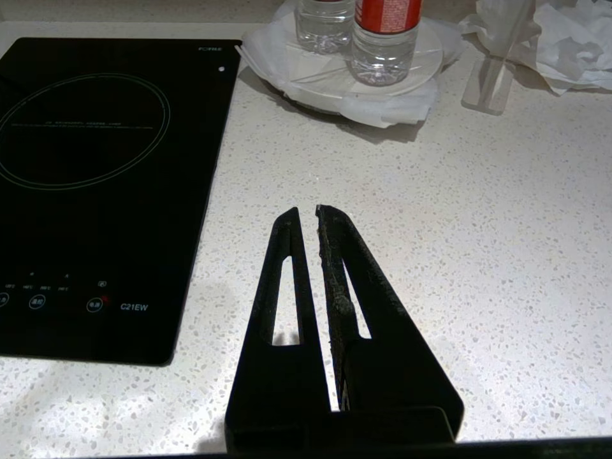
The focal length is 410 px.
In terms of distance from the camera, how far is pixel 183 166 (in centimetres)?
39.0

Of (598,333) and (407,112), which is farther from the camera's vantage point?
(407,112)

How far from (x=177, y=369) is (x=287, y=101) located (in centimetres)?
30.7

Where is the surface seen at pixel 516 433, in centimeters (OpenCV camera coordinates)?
(13.3, 13.0, 26.6)

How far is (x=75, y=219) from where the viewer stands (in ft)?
1.14

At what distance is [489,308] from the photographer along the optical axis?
1.044 feet

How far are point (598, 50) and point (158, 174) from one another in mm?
492

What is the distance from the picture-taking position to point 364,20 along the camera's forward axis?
1.248 ft

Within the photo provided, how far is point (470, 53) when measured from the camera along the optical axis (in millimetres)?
515

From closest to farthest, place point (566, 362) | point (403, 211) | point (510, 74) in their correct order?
point (566, 362) → point (403, 211) → point (510, 74)

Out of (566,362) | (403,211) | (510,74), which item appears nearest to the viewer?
(566,362)

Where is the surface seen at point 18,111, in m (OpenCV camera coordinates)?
(-0.317, -0.130, 0.433)

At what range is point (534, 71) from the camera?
50.0cm

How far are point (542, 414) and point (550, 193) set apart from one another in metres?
0.20

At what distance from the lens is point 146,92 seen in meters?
0.46

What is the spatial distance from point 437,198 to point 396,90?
118 mm

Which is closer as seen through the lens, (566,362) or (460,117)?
(566,362)

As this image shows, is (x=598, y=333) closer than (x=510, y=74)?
Yes

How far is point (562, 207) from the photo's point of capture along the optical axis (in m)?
0.38

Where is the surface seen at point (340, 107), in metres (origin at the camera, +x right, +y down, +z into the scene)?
(0.032, -0.119, 0.405)

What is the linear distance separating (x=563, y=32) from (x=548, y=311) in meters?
0.33

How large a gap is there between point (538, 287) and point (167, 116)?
0.38 m

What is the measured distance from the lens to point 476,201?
0.38 m
